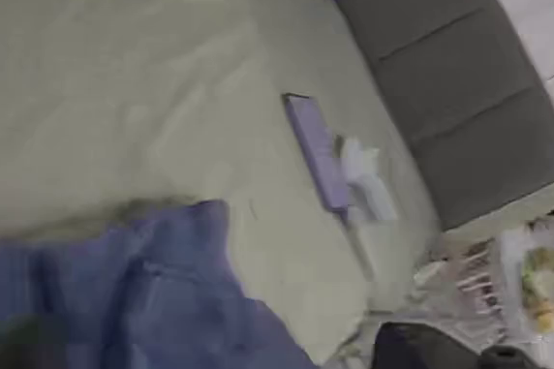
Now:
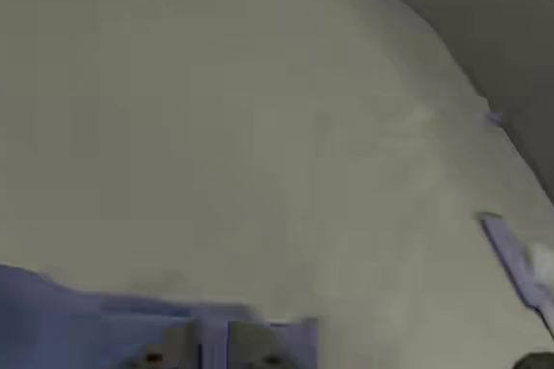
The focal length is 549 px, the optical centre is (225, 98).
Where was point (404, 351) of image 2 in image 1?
hidden
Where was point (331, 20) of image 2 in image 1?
out of view
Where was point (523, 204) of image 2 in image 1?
[344, 90]
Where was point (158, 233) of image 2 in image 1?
out of view
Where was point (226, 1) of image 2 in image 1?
out of view
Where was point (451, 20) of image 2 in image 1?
out of view
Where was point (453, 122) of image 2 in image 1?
out of view
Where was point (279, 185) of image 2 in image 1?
out of view
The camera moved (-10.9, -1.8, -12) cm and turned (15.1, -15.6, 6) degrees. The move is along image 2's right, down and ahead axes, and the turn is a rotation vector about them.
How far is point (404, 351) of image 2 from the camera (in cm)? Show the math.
Match in image 1: hidden, so can't triangulate
Depth ~ 43.6 cm
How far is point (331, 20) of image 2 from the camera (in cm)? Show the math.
Match in image 1: out of view, so can't triangulate
Depth ~ 91.9 cm
